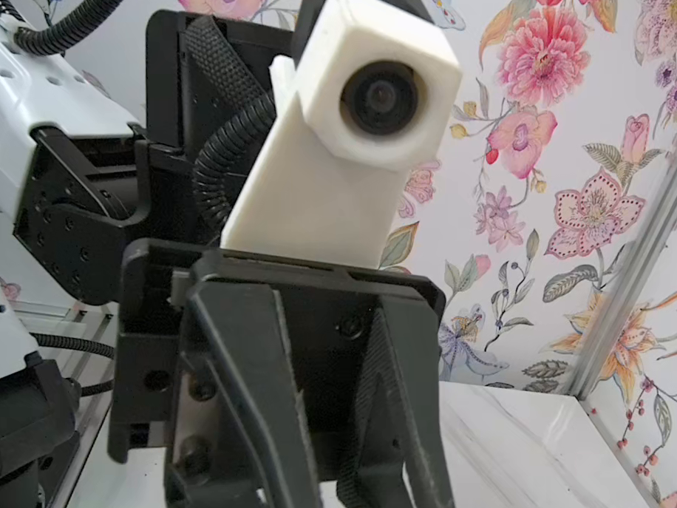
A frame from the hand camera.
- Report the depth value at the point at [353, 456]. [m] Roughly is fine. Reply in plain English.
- Looking through the camera, the point at [353, 456] is about 0.16 meters away.
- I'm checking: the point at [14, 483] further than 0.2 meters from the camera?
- yes
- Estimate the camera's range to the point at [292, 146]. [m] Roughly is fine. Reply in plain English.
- The depth of the point at [292, 146] is 0.15 meters.
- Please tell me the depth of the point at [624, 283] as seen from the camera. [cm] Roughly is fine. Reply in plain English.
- The point at [624, 283] has a depth from the camera of 78 centimeters.
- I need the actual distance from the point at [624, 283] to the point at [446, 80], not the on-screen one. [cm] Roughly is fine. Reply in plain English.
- The point at [624, 283] and the point at [446, 80] are 81 centimeters apart.
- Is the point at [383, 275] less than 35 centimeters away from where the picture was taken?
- yes
